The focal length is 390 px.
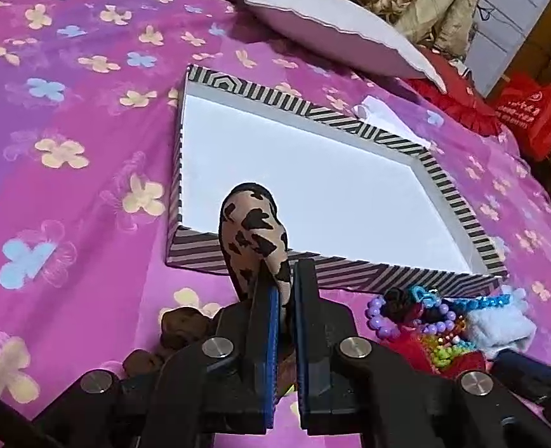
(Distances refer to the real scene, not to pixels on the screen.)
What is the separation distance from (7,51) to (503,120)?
1496mm

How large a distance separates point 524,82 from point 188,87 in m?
1.45

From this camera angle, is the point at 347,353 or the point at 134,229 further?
the point at 134,229

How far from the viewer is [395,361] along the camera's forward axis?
0.08m

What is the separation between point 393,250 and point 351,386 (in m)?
0.29

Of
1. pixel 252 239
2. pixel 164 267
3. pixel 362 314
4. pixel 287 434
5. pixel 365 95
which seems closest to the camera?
pixel 252 239

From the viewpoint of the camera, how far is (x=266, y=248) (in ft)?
0.35

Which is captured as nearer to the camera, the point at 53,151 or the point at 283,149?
the point at 53,151

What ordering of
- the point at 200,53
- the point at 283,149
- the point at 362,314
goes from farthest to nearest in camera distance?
the point at 200,53 → the point at 283,149 → the point at 362,314

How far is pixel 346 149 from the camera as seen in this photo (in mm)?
455

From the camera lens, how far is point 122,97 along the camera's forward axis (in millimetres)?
336

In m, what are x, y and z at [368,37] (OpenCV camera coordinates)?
(0.157, -0.309, 0.589)

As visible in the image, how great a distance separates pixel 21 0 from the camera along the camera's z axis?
1.199ft

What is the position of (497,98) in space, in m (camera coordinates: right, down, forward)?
(0.904, -0.485, 1.341)

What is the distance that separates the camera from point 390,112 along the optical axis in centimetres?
58.6

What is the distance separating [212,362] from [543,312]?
1.594ft

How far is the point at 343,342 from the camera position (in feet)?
0.27

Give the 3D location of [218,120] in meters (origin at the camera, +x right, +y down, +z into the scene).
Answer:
(-0.057, -0.102, 0.375)

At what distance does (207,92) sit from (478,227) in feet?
1.08

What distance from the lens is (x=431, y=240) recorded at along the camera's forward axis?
0.40m

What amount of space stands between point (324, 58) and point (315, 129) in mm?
322

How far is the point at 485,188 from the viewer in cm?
60.4

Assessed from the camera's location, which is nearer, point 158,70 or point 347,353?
point 347,353
